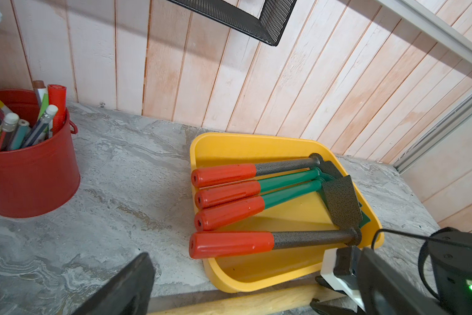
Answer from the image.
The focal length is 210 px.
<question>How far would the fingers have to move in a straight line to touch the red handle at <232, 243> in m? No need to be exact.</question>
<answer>approx. 0.16 m</answer>
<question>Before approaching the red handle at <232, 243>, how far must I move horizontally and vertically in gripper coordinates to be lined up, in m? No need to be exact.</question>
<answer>0.03 m to the left, then 0.12 m down</answer>
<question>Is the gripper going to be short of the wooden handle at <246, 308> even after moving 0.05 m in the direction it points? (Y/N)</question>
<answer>Y</answer>
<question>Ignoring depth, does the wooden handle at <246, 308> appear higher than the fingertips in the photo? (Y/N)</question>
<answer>N</answer>
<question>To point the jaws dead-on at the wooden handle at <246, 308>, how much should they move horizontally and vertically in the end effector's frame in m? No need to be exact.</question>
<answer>0.01 m to the left, then 0.21 m down</answer>
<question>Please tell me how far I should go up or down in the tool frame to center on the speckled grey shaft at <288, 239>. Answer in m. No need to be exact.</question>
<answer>0.16 m down</answer>
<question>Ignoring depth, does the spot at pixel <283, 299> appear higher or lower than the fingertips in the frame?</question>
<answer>lower</answer>
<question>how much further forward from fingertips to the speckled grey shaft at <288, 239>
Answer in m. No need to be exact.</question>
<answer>approx. 0.14 m</answer>
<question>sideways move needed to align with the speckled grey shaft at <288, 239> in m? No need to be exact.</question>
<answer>0.05 m to the right</answer>
